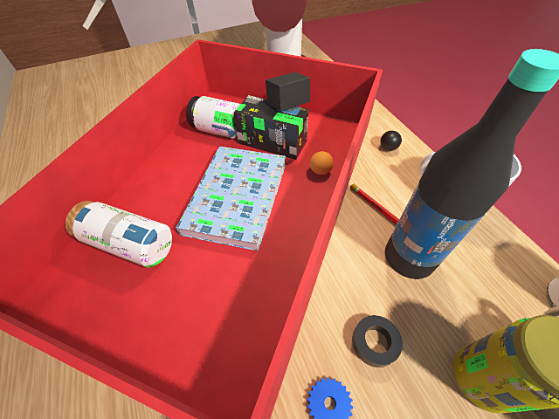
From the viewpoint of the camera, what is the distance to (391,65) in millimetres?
2547

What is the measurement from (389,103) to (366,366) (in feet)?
7.24

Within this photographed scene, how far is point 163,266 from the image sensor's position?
0.45 m

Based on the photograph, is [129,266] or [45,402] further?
[129,266]

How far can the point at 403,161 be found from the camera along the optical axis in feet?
1.90

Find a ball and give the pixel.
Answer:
[390,140]

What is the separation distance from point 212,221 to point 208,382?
22.2 cm

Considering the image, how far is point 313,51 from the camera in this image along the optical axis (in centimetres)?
85.7

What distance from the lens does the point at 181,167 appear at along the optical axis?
58.1 centimetres

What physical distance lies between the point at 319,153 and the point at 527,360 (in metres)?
0.39

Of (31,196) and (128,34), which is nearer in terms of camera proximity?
(31,196)

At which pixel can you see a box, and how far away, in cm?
(287, 91), 52.5 cm

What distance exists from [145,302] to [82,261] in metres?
0.13

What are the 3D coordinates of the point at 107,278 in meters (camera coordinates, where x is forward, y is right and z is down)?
(0.444, -0.255, 0.103)

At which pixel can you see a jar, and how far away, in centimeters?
(212,115), 58.3 centimeters

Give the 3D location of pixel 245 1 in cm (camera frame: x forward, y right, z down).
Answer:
(176.8, -19.9, -123.3)

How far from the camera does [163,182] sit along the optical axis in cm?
55.9

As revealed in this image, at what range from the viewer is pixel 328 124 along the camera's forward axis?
650 mm

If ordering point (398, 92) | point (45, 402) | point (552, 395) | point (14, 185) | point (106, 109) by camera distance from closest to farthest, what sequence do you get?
point (552, 395)
point (45, 402)
point (14, 185)
point (106, 109)
point (398, 92)

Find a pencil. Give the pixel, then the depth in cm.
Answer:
[375, 203], 50.8 cm

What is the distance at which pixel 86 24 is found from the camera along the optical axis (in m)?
0.74
